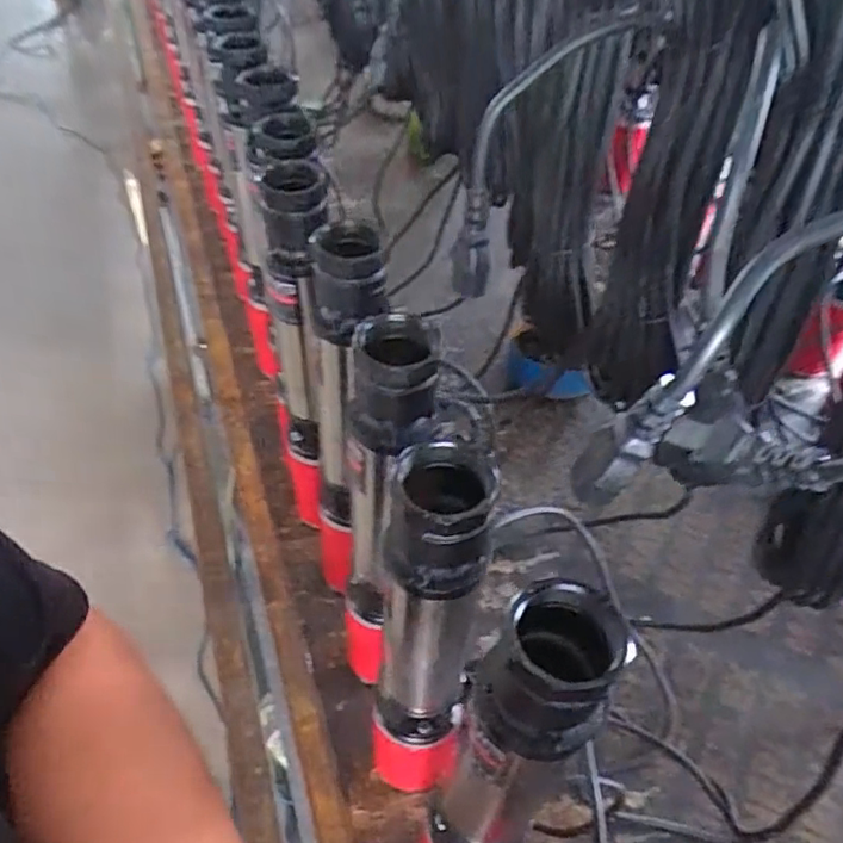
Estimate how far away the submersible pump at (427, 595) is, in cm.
51.3
